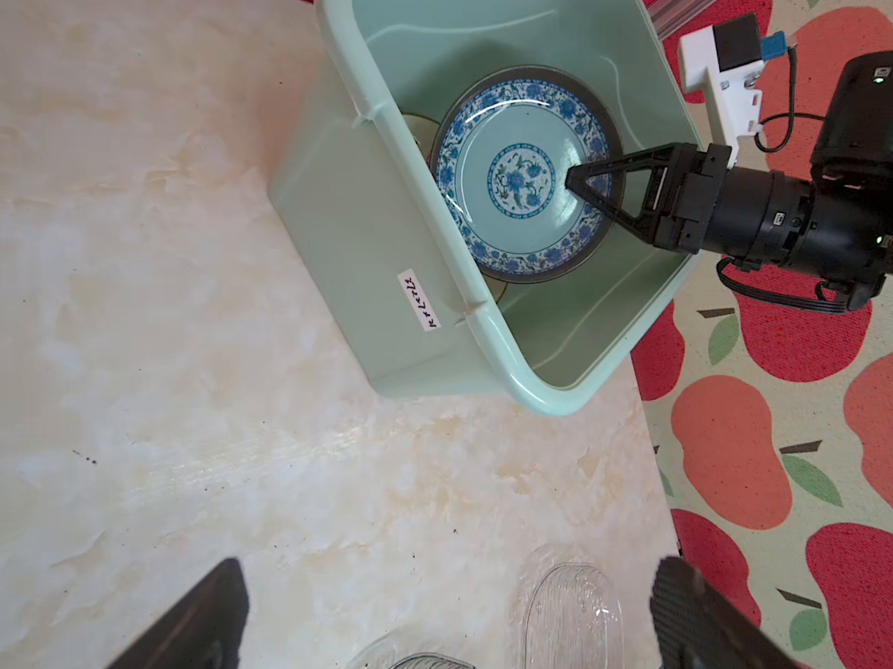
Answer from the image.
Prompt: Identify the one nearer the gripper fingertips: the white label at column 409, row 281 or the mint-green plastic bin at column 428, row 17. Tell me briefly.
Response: The white label, it's closer.

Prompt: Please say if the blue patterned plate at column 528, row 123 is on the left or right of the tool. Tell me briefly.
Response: Looks like right.

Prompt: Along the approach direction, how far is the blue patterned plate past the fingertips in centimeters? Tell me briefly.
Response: Estimated 32.0 cm.

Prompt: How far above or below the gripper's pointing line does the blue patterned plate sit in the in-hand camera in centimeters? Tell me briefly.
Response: 5.1 cm up.

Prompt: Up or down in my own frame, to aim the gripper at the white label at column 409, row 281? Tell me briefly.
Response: You'd move down.

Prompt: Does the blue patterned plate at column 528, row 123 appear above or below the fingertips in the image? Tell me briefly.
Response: The blue patterned plate at column 528, row 123 appears above the fingertips in the image.

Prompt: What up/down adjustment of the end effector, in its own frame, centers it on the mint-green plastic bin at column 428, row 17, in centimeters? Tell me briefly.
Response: Move the gripper 11.5 cm up.

